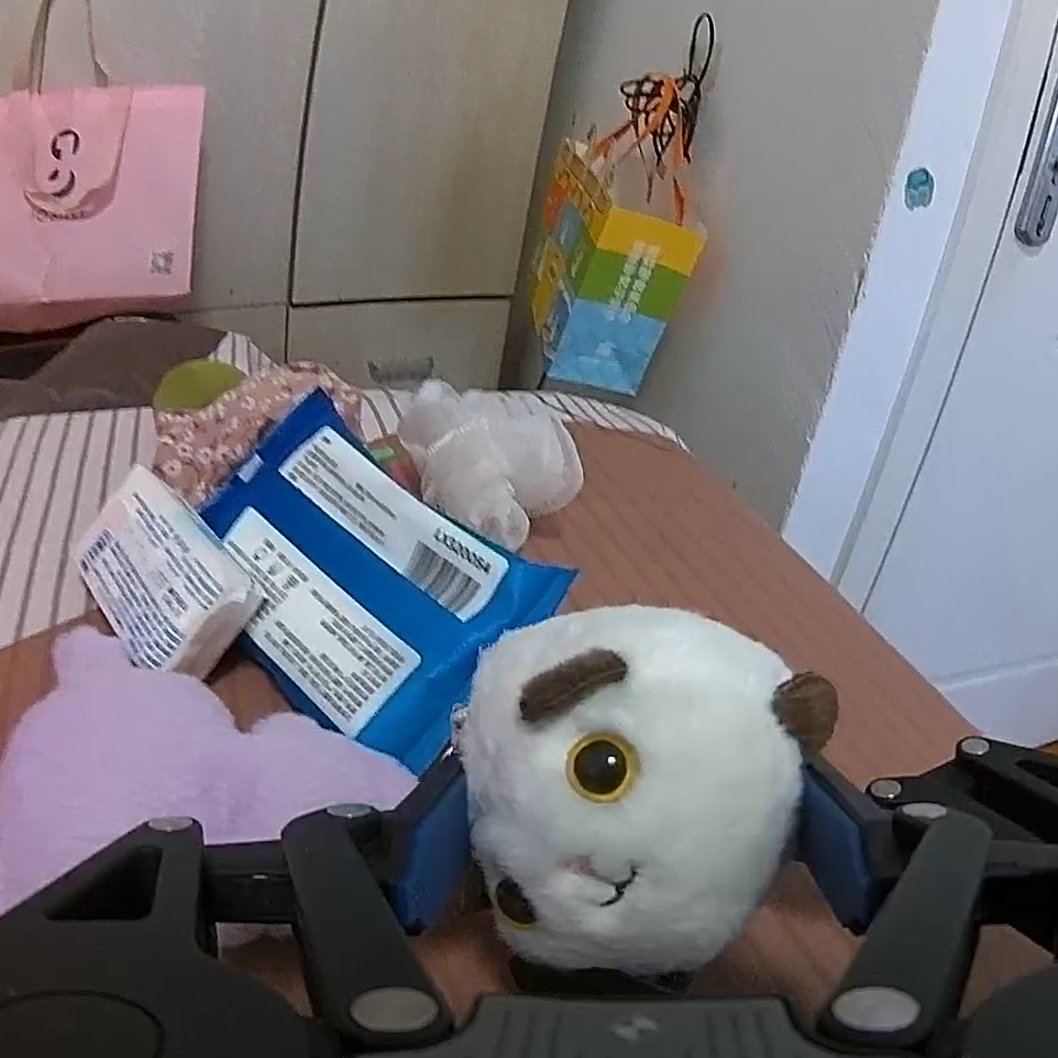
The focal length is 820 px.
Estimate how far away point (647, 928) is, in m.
0.12
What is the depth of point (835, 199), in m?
0.63
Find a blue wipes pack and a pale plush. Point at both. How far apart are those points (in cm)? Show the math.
Blue wipes pack: pixel (378, 614), depth ≈ 22.0 cm
Pale plush: pixel (641, 882), depth ≈ 12.2 cm
Offset across the image ≈ 8.1 cm
Depth offset = 22.0 - 12.2 = 9.8 cm
Distance = sqrt(offset across the image^2 + depth offset^2) = sqrt(8.1^2 + 9.8^2) = 12.7 cm
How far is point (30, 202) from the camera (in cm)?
61.0
